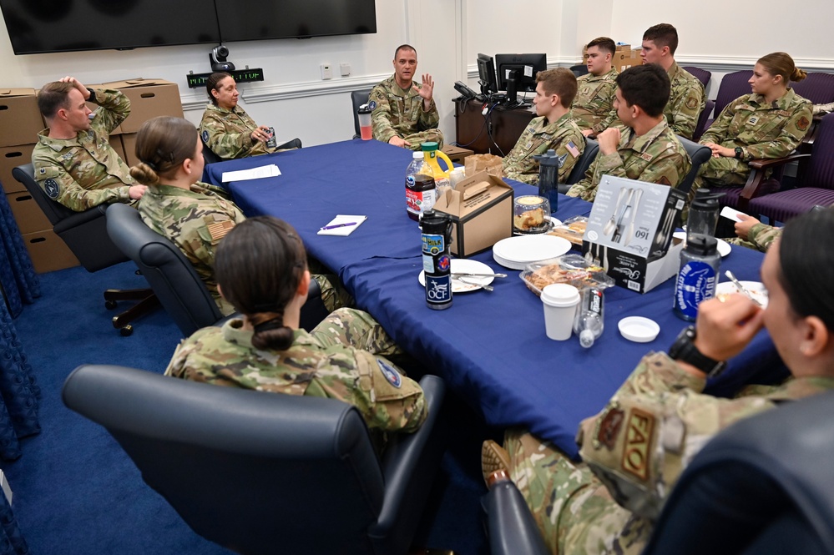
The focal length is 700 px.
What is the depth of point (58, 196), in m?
2.84
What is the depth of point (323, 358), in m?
1.28
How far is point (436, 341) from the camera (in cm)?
153.7
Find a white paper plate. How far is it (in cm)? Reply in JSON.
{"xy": [529, 249], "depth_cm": 183.9}
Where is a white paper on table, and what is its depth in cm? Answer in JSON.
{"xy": [251, 174], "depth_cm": 306.1}
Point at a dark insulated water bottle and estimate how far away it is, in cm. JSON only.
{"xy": [437, 259], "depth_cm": 156.0}
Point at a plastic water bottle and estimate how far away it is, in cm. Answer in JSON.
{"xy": [589, 316], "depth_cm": 147.0}
